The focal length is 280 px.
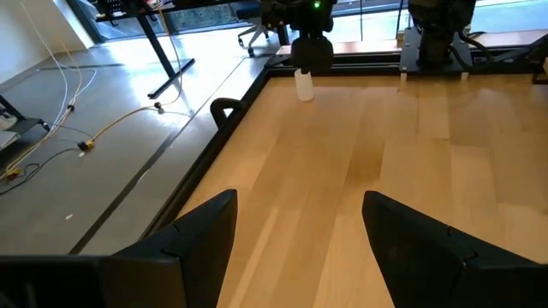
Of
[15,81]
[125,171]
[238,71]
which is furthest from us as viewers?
[15,81]

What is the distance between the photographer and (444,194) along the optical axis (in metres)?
0.366

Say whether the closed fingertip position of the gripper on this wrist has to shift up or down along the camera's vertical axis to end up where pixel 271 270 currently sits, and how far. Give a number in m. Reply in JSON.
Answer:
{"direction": "down", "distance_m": 0.123}

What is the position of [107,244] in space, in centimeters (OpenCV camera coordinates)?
(-96.5, 50.1, 156.9)

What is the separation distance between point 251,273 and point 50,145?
3.014 meters

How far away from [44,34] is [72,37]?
37.9 cm

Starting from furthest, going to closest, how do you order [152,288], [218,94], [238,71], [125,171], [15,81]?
[15,81], [238,71], [218,94], [125,171], [152,288]

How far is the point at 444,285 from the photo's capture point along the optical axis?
6.2 centimetres

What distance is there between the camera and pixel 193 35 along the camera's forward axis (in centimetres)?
384.7

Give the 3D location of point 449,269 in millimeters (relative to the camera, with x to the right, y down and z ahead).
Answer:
(38, 25, 60)

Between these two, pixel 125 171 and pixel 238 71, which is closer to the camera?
pixel 125 171

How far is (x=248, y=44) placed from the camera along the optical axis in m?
3.162

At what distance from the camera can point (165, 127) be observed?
7.684 ft

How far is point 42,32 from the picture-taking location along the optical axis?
4084 millimetres

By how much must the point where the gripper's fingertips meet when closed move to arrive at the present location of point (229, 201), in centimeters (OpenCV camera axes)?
(-2.6, -0.4, -1.8)

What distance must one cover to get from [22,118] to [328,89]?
3542 mm

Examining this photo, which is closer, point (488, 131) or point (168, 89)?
point (488, 131)

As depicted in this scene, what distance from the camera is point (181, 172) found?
1883 mm

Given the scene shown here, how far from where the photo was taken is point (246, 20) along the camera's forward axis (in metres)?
2.921

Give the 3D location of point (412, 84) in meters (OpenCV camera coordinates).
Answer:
(0.274, -0.146, 0.556)

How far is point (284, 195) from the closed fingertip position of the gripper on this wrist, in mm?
318

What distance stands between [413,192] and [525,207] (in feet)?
0.399

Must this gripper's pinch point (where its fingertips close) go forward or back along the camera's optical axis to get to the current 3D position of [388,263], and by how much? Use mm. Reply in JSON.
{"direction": "back", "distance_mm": 23}

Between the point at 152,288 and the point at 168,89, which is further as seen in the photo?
the point at 168,89

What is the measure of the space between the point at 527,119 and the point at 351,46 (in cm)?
40.5

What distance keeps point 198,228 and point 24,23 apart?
18.245 ft

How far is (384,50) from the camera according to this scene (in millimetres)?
637
